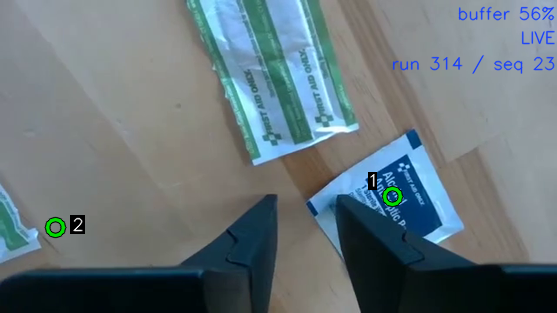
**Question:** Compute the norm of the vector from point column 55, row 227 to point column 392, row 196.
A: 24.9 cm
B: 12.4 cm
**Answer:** B: 12.4 cm

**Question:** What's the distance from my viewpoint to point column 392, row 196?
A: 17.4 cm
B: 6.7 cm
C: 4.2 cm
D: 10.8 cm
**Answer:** D: 10.8 cm

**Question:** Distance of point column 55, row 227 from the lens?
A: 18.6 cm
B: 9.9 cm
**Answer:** B: 9.9 cm

